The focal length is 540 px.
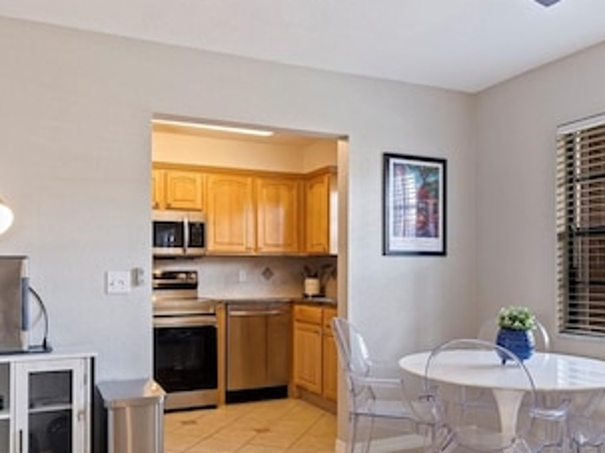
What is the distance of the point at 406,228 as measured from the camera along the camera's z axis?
3.90 m

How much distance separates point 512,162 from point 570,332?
4.01 ft

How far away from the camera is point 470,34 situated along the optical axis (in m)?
3.20

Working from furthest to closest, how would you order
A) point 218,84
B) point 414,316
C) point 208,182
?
point 208,182 > point 414,316 > point 218,84

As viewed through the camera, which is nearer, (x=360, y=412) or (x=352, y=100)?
(x=360, y=412)

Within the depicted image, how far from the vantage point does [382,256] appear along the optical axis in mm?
3789

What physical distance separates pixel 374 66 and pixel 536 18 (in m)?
0.99

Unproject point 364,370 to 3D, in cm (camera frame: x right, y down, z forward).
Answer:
(34, 82, 302)

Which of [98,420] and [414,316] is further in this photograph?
[414,316]

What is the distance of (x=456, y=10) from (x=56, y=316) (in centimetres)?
260

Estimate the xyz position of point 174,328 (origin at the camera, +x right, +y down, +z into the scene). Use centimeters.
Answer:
(-113, 90, 461)

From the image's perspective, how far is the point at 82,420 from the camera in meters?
2.47

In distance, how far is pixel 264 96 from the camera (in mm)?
3434

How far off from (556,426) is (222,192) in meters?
3.54

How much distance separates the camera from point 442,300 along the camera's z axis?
4006mm

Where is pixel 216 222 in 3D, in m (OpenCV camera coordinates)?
(-0.84, -0.02, 5.14)

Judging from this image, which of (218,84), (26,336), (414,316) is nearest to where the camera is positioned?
(26,336)

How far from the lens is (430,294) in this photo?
3.96m

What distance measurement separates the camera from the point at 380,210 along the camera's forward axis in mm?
3801

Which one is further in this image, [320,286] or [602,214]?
[320,286]

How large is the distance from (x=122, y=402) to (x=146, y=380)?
16.5 inches

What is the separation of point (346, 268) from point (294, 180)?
2.08m

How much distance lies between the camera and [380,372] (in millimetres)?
3695
